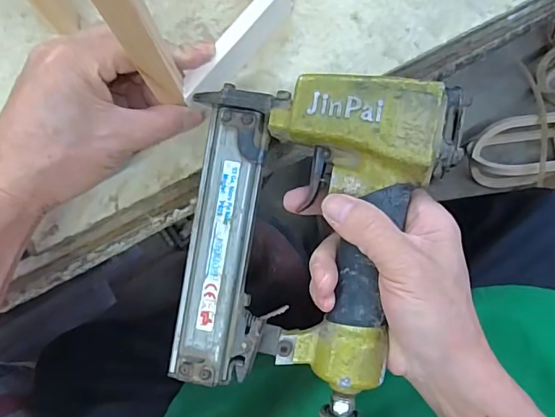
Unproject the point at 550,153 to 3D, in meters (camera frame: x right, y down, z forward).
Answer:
(0.625, -0.124, 1.012)

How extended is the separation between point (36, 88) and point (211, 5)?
0.141 m

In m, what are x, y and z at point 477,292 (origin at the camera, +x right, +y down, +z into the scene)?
(0.190, 0.080, 0.418)

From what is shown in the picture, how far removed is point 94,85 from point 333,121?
0.409ft

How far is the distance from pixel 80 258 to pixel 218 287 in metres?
0.121

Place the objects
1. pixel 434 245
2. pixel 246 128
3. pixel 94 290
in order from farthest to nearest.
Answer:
pixel 94 290 → pixel 246 128 → pixel 434 245

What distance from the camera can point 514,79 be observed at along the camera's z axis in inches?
41.29

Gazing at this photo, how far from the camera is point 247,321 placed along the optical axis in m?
0.268

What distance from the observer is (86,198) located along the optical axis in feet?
0.972

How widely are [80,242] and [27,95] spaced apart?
0.350 ft

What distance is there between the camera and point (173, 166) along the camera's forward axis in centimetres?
29.8

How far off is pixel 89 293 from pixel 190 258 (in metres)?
0.605

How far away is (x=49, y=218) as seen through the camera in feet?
0.952

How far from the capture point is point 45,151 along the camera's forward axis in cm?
23.6

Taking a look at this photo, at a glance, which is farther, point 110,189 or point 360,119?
point 110,189

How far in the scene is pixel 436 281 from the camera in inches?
8.67

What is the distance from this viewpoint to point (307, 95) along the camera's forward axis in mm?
249

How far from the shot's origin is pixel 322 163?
0.261 m

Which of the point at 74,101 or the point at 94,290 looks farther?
the point at 94,290

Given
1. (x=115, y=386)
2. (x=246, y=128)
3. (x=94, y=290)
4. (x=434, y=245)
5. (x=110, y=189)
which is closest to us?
(x=434, y=245)

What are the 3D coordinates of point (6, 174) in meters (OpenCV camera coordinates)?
(-0.133, -0.016, 0.233)

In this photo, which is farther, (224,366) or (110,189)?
(110,189)

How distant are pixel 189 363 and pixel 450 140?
0.626ft
